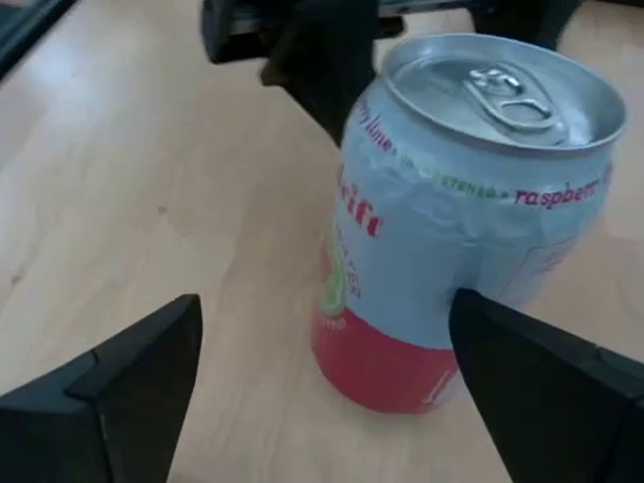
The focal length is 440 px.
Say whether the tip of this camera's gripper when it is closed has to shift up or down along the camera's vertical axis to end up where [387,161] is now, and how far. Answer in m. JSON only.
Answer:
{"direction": "up", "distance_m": 0.037}

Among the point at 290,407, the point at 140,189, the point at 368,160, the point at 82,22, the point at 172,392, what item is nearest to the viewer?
the point at 172,392

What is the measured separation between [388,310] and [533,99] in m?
0.063

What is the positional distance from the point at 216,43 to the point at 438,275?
11.6cm

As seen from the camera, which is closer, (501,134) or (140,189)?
(501,134)

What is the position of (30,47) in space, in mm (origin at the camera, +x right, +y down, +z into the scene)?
(-200, -134, 280)

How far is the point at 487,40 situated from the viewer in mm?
118

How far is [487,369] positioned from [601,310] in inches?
6.07

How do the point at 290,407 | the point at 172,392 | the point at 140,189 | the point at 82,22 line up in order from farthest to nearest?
the point at 82,22 > the point at 140,189 > the point at 290,407 > the point at 172,392

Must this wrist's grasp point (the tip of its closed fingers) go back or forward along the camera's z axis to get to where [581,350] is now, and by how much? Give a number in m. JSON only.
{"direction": "back", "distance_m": 0.032}

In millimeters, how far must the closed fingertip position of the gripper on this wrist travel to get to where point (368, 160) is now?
40

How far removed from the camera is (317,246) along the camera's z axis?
217mm

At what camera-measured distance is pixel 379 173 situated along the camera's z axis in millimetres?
103

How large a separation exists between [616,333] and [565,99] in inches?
5.70

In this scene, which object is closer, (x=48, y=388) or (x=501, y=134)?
(x=48, y=388)

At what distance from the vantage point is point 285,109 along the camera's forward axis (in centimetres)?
26.8

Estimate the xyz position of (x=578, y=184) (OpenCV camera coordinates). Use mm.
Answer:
(54, -12, 98)

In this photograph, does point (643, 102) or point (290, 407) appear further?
point (643, 102)

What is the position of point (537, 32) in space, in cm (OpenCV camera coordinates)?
(9.1, -8.9, 19.5)

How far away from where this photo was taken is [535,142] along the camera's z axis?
98 millimetres

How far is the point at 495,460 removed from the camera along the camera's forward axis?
17.4cm

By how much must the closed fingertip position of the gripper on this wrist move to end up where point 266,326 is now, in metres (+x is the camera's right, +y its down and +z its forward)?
(-0.025, 0.019, 0.082)

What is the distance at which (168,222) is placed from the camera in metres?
0.215

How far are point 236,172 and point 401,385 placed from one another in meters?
0.143

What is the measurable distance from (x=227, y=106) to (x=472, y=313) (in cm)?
21.4

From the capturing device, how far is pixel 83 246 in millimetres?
203

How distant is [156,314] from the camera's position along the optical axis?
89 mm
